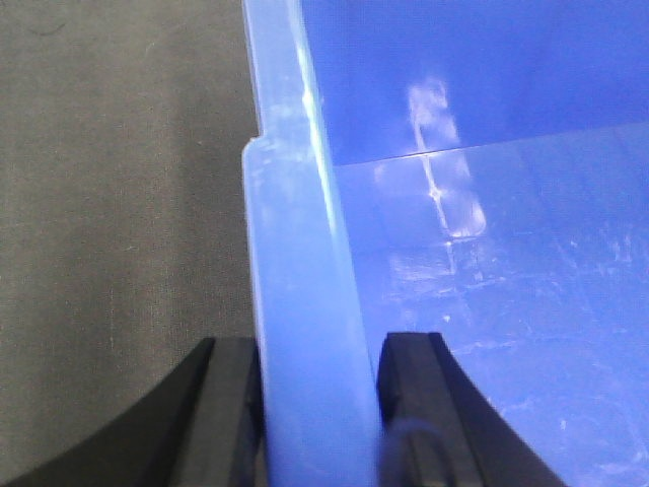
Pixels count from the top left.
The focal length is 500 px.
Depth to the bin at <487, 304>, please.
1) 0.483 meters 2) 0.279 meters 3) 0.162 meters 4) 0.094 meters
2) 0.279 meters
Depth check: which is nearer the camera, the spot at <380, 190> or the spot at <504, 403>?
1) the spot at <380, 190> 2) the spot at <504, 403>
2) the spot at <504, 403>
Tell me the distance from the camera to the spot at <363, 287>.
1) 0.597 meters 2) 0.135 meters 3) 0.064 meters 4) 0.283 meters
4) 0.283 meters
depth from camera for the spot at <520, 135>
1) 0.231 meters 2) 0.326 meters
2) 0.326 meters
